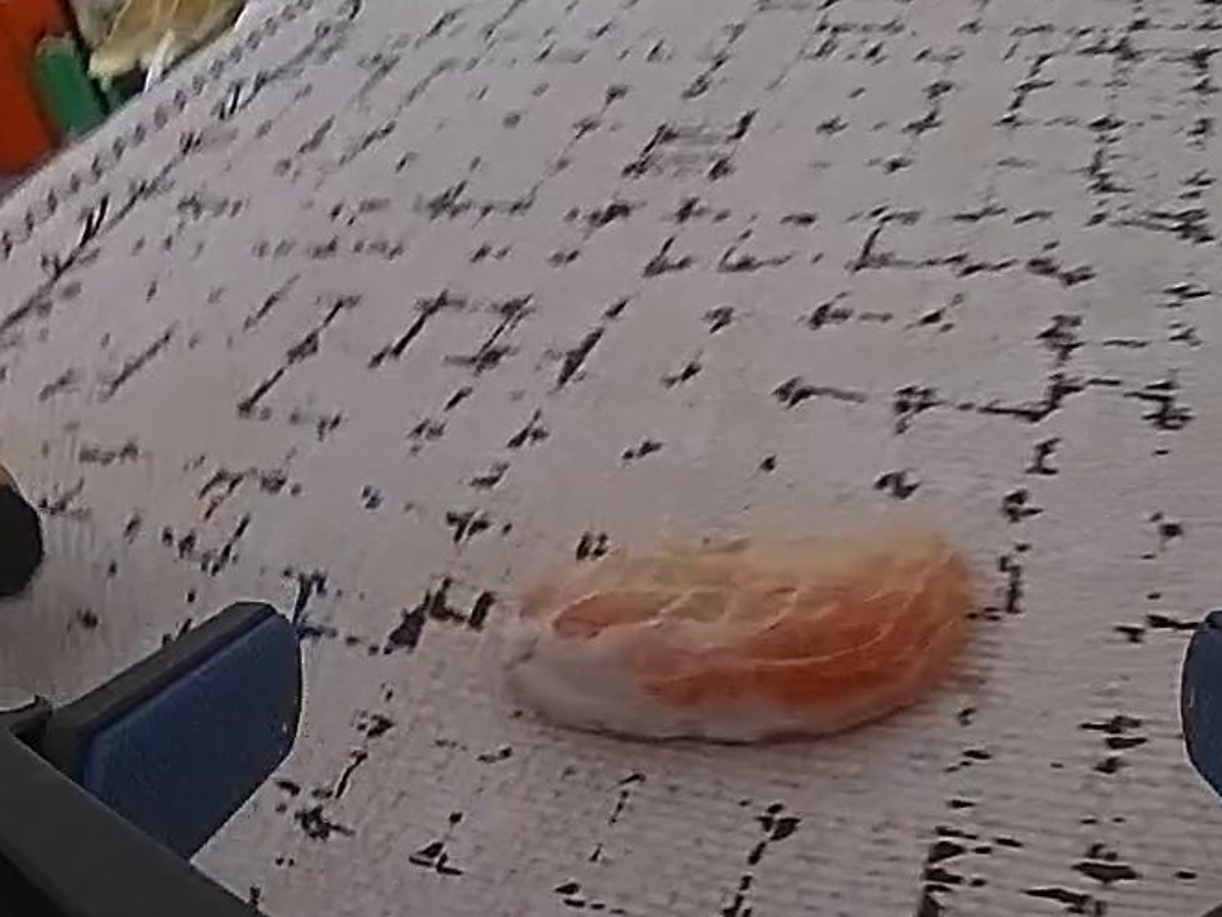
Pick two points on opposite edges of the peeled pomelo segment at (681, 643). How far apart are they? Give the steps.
Real size ≈ 6.4 cm
Endpoints: (511, 654), (967, 625)
Size in the image = sqrt((967 - 511)^2 + (654 - 625)^2) = 457 px
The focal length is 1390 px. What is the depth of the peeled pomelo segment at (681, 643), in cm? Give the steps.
Distance = focal length * real size / size in the image = 1390 * 6.4 / 457 = 19.5 cm
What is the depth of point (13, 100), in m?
2.136
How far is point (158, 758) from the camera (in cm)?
9.7
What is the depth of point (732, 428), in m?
0.238
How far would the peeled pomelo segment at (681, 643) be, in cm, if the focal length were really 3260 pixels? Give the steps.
Distance = focal length * real size / size in the image = 3260 * 6.4 / 457 = 45.7 cm
